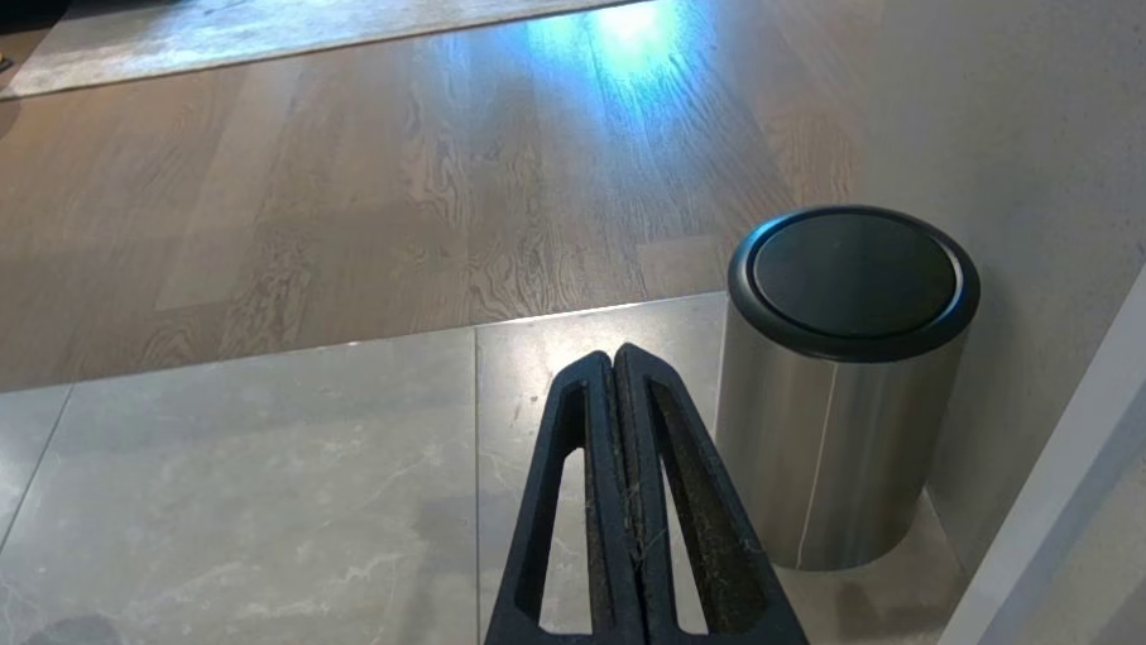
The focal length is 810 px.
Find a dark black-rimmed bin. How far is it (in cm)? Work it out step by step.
Location: (852, 283)
Edges: (723, 354), (941, 419)
Apparent span = sqrt((941 - 723)^2 + (419 - 354)^2) = 227 px
True span ≈ 19.1 cm
Distance from the camera = focal length * true span / apparent span = 810 * 19.1 / 227 = 68.2 cm
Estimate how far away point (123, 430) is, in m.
1.05
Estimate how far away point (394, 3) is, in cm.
178.3
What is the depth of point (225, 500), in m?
0.96
